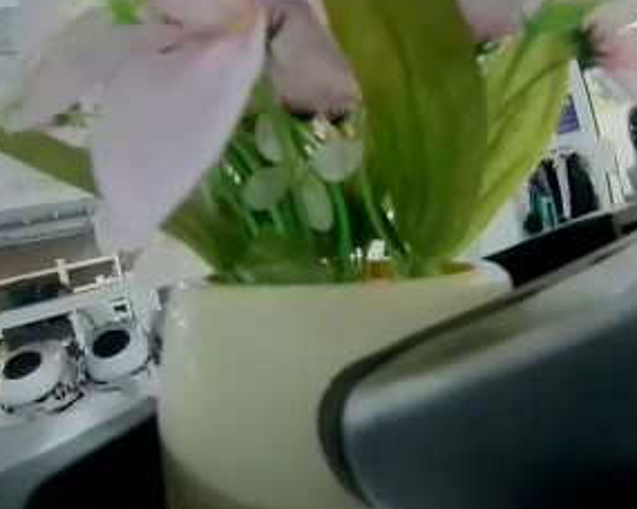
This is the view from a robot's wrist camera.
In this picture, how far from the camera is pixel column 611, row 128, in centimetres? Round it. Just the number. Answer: 301
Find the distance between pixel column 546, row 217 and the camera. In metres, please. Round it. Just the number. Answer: 3.29
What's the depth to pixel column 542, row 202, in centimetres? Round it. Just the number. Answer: 328
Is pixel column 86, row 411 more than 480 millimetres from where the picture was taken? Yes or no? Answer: yes
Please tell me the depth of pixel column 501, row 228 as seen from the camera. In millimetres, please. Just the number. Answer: 3748
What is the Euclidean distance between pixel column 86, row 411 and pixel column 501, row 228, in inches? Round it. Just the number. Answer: 165
